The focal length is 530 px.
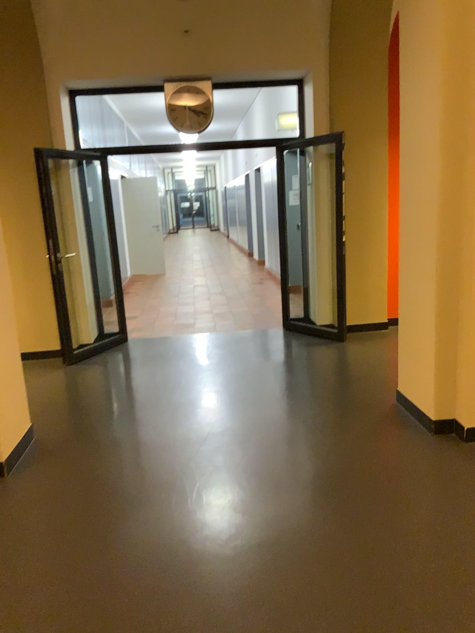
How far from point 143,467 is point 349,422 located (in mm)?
1332

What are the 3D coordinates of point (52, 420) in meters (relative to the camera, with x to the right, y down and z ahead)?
(-1.30, 0.78, 3.71)

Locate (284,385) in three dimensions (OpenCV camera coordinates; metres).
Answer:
(0.38, 0.60, 4.16)

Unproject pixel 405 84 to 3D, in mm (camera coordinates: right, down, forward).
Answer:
(1017, -1355, 3166)

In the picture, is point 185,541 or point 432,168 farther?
point 432,168

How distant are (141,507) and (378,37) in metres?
3.83

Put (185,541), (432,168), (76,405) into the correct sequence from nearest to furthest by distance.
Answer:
(185,541), (432,168), (76,405)

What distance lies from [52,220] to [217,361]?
2.00 m

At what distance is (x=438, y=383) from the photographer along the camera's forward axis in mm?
3053

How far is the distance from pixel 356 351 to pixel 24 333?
3.01m

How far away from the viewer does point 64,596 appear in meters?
2.00

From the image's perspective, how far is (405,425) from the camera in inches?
130

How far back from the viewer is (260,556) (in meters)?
2.17

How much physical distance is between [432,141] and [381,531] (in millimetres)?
1998

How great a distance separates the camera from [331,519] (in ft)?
7.82

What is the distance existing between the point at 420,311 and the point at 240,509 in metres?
1.54

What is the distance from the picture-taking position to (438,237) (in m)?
2.92

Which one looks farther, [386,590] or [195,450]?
[195,450]

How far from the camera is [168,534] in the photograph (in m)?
2.36

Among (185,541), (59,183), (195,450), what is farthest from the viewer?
(59,183)

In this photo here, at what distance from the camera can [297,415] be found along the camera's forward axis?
11.8 feet

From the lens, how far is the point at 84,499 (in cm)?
268

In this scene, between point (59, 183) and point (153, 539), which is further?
point (59, 183)
